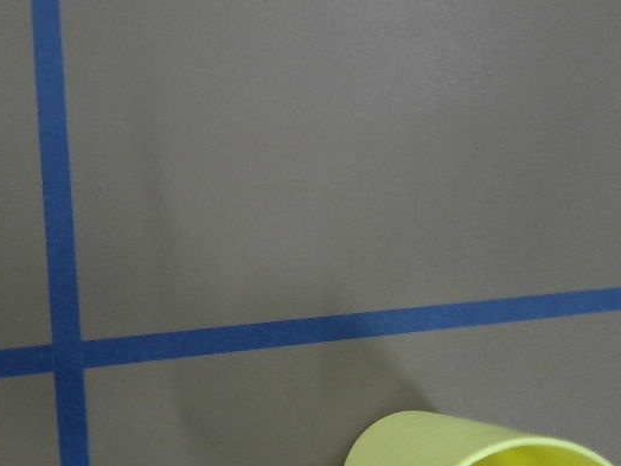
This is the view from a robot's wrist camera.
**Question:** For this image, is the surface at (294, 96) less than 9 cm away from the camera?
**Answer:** No

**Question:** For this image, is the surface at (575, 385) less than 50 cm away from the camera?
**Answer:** Yes

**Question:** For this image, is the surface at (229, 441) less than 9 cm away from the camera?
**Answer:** No

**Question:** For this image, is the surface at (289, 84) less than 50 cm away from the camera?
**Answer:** Yes

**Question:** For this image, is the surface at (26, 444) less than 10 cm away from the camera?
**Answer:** No

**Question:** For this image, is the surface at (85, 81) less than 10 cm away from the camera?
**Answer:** No

